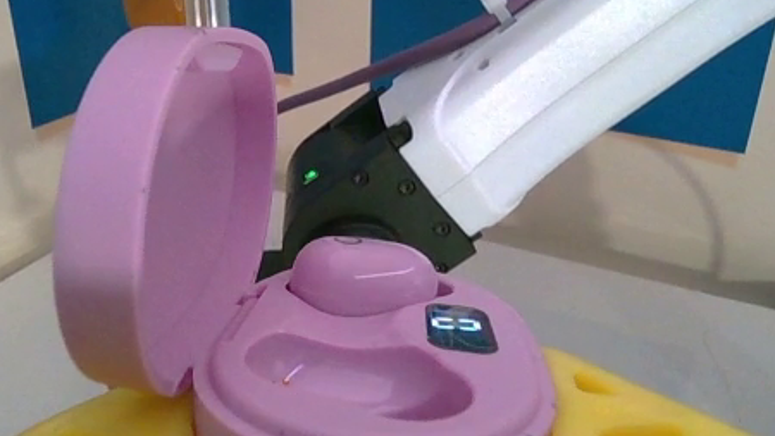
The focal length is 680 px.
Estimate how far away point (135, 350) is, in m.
0.063
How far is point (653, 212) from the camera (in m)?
0.726
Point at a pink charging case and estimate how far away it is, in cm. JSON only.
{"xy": [431, 379], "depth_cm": 7.5}
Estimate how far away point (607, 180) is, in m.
0.737
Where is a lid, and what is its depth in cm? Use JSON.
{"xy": [171, 150], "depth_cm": 8.0}
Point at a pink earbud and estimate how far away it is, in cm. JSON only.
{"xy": [348, 276], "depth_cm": 8.8}
